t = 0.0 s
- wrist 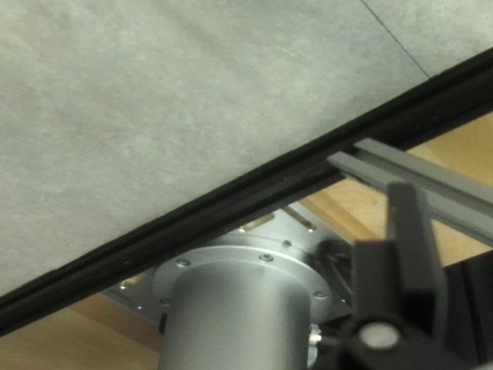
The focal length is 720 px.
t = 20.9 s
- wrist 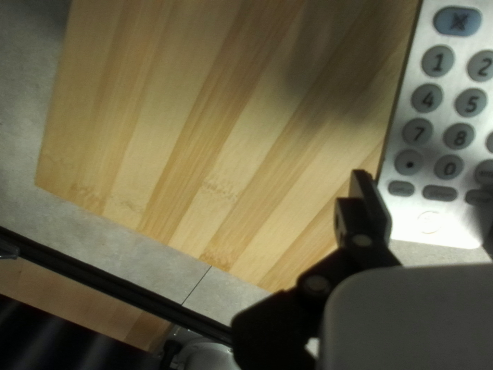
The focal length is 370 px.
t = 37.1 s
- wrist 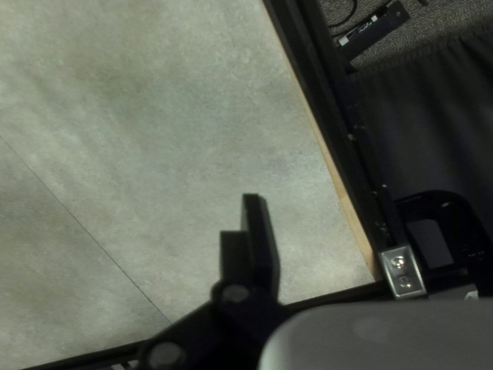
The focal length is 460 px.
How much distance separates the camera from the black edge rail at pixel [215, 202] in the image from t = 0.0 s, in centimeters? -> 41.0
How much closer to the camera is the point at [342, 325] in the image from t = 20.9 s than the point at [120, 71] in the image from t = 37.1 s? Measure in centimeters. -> 16.1
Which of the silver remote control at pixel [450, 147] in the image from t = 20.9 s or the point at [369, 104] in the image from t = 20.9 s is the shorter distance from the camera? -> silver remote control at pixel [450, 147] in the image from t = 20.9 s
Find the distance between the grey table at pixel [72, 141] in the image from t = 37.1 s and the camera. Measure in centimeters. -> 25.7
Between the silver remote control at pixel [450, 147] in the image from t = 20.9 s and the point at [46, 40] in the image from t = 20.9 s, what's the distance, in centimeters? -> 33.5
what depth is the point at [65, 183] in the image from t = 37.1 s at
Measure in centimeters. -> 27.6
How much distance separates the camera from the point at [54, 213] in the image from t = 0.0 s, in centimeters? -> 45.1
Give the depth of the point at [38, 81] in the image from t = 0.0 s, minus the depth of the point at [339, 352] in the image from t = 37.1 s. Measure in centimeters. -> 29.3
